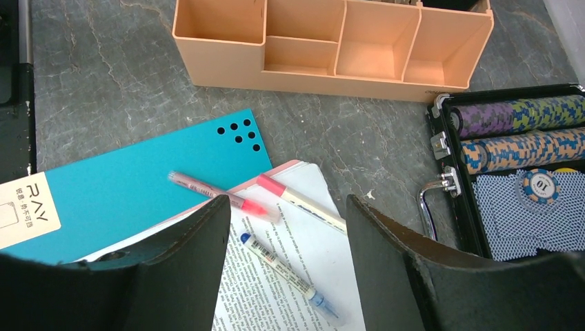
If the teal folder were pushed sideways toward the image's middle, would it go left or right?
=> right
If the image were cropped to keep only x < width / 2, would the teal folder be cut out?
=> no
